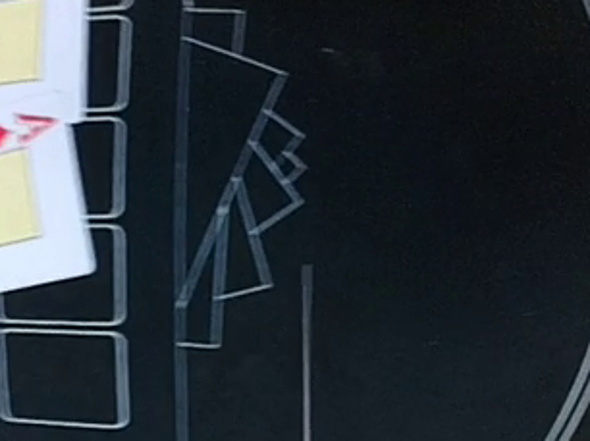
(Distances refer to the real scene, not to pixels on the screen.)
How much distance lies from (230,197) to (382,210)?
0.05 metres

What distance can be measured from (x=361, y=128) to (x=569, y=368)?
109 mm

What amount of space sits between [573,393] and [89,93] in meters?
0.20

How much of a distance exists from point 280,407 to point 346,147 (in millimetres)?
87

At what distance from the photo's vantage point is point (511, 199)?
0.21m

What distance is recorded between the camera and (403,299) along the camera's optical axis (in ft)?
0.69

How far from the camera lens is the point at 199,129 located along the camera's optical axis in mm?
212

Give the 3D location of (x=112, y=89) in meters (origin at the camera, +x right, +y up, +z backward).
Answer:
(-0.060, 0.044, -0.212)

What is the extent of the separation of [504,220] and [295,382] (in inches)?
3.43

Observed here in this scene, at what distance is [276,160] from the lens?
212 millimetres

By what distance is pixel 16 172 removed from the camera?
0.21m

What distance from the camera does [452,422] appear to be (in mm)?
211

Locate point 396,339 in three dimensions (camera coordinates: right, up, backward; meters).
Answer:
(0.033, -0.039, -0.211)

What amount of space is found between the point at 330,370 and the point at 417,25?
118mm

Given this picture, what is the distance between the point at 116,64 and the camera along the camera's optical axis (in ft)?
0.69

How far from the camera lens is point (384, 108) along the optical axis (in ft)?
0.69

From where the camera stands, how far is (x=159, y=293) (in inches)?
8.32

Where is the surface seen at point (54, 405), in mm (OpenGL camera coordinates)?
(-83, -62, -211)
